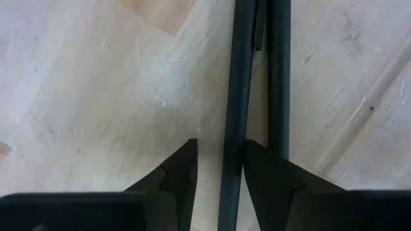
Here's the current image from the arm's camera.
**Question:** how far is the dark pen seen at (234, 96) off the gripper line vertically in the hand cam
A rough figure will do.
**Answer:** Approximately 29 mm up.

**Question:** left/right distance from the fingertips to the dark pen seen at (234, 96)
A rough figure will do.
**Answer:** Around 4 mm right.

